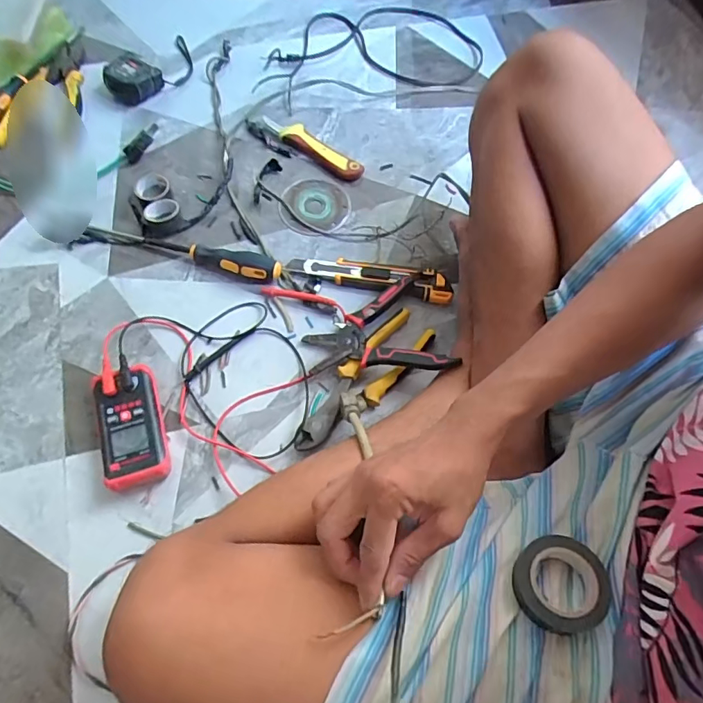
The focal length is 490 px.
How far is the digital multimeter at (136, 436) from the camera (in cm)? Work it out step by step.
Opposite edges: (126, 365), (141, 485)
Physical span parallel to the image plane ≈ 12.2 cm
Apparent span = √((141 − 126)² + (485 − 365)²) = 121 px
Depth = focal length × physical span ÷ apparent span = 490 × 12.2 ÷ 121 = 49.4 cm
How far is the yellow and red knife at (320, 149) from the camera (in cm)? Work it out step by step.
Opposite edges: (265, 118), (358, 178)
Physical span parallel to the image plane ≈ 15.3 cm
Apparent span = √((358 − 265)² + (178 − 118)²) = 111 px
Depth = focal length × physical span ÷ apparent span = 490 × 15.3 ÷ 111 = 67.5 cm
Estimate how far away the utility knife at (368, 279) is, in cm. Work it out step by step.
Opposite edges: (290, 260), (453, 292)
Physical span parallel to the image plane ≈ 20.1 cm
Apparent span = √((453 − 290)² + (292 − 260)²) = 166 px
Depth = focal length × physical span ÷ apparent span = 490 × 20.1 ÷ 166 = 59.3 cm
